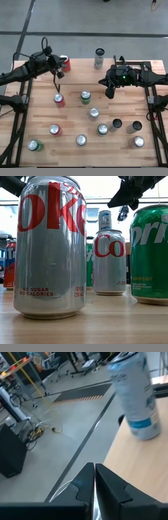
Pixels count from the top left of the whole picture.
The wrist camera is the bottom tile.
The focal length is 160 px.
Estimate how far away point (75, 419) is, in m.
2.62
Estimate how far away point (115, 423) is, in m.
2.07
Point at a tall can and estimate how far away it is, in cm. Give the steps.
Pixel: (136, 396)
Endpoints: (120, 399), (153, 391)
Span in the image = √((153 − 120)² + (399 − 391)²) = 34 px
Actual span ≈ 5.3 cm
Depth = focal length × actual span ÷ span in the image = 160 × 5.3 ÷ 34 = 24.9 cm
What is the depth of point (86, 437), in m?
2.15
